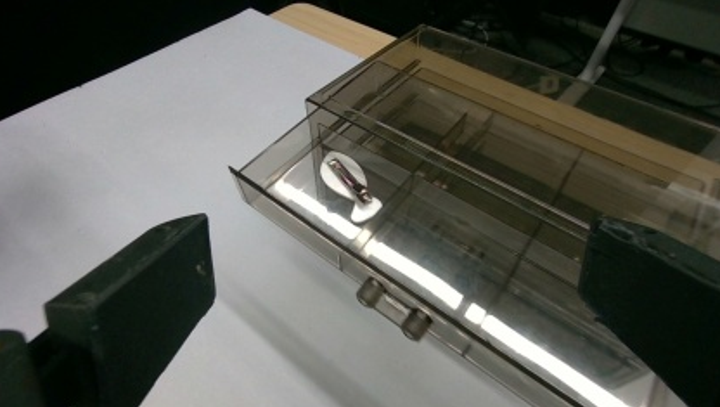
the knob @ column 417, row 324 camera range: 16.2 centimeters
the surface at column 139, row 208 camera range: 30.9 centimeters
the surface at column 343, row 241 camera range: 20.3 centimeters
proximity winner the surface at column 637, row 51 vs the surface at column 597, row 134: the surface at column 597, row 134
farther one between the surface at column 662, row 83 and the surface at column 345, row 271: the surface at column 662, row 83
